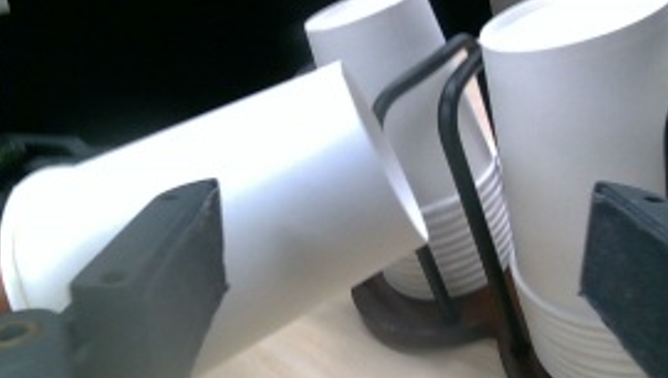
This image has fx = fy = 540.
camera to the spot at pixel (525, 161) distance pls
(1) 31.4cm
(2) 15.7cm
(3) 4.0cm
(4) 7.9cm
(2) 15.7cm
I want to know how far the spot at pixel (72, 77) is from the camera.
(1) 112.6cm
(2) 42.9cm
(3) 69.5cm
(1) 112.6cm
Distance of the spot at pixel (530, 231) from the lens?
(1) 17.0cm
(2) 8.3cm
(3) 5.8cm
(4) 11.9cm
(1) 17.0cm
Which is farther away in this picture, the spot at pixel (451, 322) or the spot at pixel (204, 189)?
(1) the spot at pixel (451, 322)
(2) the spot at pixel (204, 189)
(1) the spot at pixel (451, 322)
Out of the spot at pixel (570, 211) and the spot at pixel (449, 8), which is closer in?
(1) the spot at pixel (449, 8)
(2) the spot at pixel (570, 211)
(2) the spot at pixel (570, 211)
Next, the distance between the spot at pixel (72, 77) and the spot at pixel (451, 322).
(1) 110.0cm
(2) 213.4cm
(1) 110.0cm
